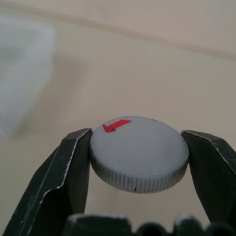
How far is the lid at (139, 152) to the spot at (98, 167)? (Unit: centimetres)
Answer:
1.8
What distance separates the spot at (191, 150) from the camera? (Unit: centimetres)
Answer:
9.1
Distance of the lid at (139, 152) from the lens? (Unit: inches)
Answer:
3.3
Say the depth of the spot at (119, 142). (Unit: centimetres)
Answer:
9.0
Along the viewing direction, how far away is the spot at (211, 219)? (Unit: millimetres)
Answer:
72
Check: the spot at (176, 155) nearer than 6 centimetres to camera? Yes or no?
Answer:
no
